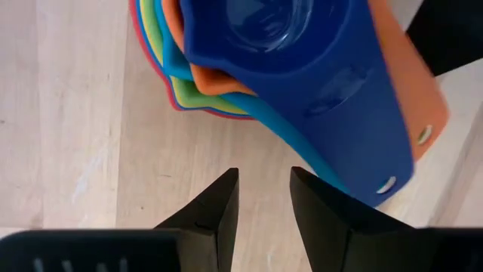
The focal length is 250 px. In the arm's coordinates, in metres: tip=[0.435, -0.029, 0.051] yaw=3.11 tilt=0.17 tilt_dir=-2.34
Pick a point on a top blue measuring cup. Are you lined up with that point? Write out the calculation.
Top blue measuring cup: at (296, 46)
Going straight down, the gripper lands at: (249, 150)
Gap right in the image ~ 0.005 m
Gap up in the image ~ 0.054 m
Image right, in the arm's axes = (cos(yaw), sin(yaw)) = (cos(3.11), sin(3.11)) = (-1.000, 0.032)
Image up, in the arm's axes = (-sin(yaw), cos(yaw)) = (-0.032, -1.000)
Move = gap right * image right + gap up * image up = 0.005 * (-1.000, 0.032) + 0.054 * (-0.032, -1.000) = (-0.007, -0.054) m
Goal = tip + move = (0.435, -0.029) + (-0.007, -0.054) = (0.428, -0.083) m
Length of the move = sqrt((-0.007)**2 + (-0.054)**2) = 0.054 m
Lined up (within 0.02 m)? 0.054 >= 0.02, so no
